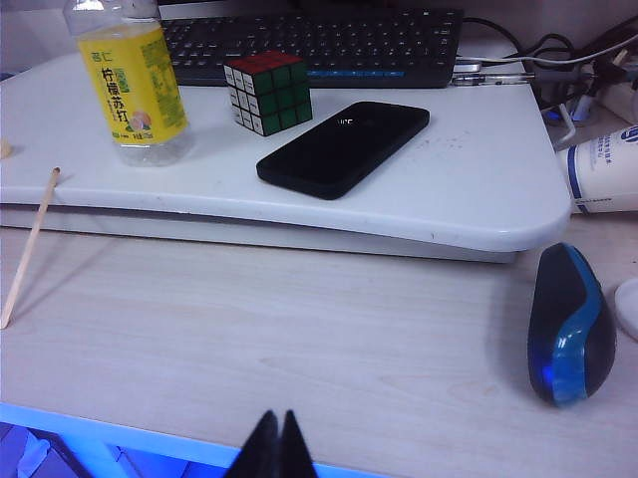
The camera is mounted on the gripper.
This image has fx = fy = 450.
In the pointing direction, the distance still to close between the jaws and the black phone seen at x=344, y=146 is 0.296 meters.
In the pointing direction, the distance still to close between the jaws and the raised white board seen at x=478, y=188 is 0.232 meters.
In the pointing direction, the distance still to close between the jaws and the blue mouse seen at x=567, y=324 is 0.109 meters.
In the pointing direction, the distance still to close between the jaws and the stick seen at x=28, y=247 is 0.247 meters.
In the pointing direction, the distance still to close between the jaws and the plastic bottle seen at x=129, y=80 is 0.301 meters.
